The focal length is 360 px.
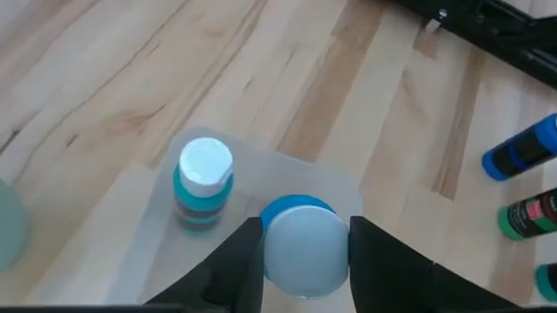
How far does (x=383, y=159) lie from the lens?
1.092ft

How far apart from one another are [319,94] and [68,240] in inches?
9.53

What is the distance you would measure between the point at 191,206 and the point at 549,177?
0.376 metres

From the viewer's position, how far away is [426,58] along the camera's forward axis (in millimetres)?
405

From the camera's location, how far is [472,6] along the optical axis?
0.425 m

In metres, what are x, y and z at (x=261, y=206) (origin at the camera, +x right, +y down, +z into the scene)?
(-0.013, 0.040, 0.285)

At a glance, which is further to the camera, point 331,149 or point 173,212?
point 331,149

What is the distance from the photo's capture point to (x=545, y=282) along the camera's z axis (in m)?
0.305

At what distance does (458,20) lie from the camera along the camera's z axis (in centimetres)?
41.8

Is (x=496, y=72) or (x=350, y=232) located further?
(x=496, y=72)

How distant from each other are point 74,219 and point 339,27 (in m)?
0.314

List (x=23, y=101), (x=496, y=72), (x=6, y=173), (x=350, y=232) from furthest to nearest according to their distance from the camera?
(x=496, y=72)
(x=23, y=101)
(x=6, y=173)
(x=350, y=232)

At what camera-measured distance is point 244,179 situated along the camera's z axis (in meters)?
0.292

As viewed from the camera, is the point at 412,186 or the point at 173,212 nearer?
the point at 173,212

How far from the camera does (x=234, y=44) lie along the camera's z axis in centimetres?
34.9

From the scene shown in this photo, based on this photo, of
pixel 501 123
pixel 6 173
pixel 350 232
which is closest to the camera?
pixel 350 232

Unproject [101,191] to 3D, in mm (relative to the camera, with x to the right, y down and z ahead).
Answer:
(-131, 26, 262)

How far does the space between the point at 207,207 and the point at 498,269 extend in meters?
0.270

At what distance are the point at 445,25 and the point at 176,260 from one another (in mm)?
395

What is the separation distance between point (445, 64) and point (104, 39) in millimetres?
354

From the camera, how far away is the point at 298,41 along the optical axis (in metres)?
0.370

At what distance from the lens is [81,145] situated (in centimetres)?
27.3

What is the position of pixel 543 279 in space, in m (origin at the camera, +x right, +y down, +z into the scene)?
(0.232, 0.108, 0.308)
